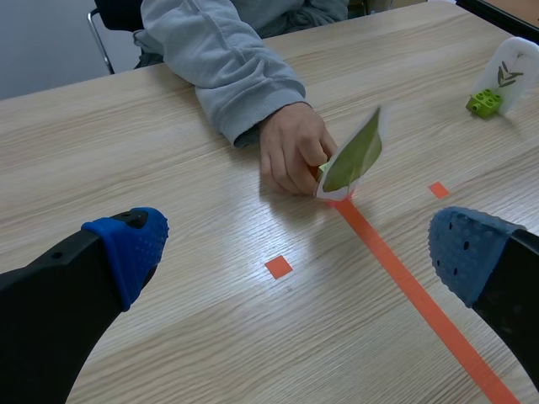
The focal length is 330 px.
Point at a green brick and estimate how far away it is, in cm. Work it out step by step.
Location: (483, 104)
Edge pixels: (472, 96), (497, 110)
Apparent span = √((497 − 472)² + (110 − 96)²) = 29 px
Real span ≈ 3.9 cm
Depth = focal length × real span ÷ apparent span = 330 × 3.9 ÷ 29 = 44.4 cm
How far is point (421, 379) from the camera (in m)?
0.267
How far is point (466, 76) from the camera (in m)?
0.507
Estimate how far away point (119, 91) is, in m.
0.458
